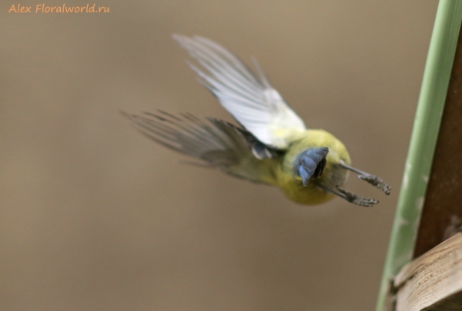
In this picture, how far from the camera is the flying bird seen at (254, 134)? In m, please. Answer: 0.277
